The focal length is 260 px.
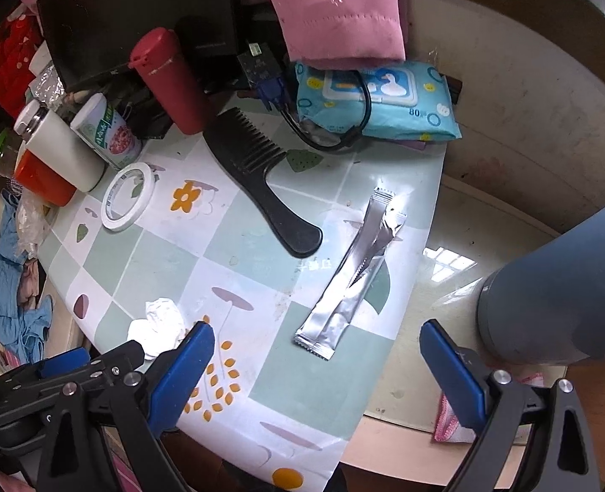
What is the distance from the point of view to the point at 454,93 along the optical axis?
25.1 centimetres

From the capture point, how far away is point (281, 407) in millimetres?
189

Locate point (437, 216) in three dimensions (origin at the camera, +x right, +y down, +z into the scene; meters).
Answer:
(0.209, -0.047, 0.366)

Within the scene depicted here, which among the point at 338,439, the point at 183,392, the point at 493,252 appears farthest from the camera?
the point at 493,252

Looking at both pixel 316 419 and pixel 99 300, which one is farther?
pixel 99 300

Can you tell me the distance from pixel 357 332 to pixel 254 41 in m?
0.320

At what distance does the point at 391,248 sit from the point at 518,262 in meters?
0.200

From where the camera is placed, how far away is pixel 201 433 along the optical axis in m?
0.180

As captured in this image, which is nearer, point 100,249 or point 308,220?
point 308,220

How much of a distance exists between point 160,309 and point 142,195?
0.158 metres

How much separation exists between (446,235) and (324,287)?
0.245 m

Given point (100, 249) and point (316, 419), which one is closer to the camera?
point (316, 419)

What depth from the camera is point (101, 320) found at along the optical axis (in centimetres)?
24.3

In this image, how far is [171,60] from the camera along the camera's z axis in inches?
8.25

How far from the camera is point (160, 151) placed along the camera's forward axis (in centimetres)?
32.2

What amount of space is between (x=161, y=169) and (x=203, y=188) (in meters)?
0.091

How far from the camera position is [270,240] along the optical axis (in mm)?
243

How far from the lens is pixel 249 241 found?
246 millimetres

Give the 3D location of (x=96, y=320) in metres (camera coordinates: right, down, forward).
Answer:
(-0.262, 0.091, 0.244)

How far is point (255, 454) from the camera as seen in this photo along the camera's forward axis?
0.551ft

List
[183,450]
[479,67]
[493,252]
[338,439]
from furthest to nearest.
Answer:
1. [183,450]
2. [493,252]
3. [479,67]
4. [338,439]

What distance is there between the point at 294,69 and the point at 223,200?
6.81 inches

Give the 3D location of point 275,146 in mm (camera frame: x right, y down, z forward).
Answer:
(-32, -112, 278)
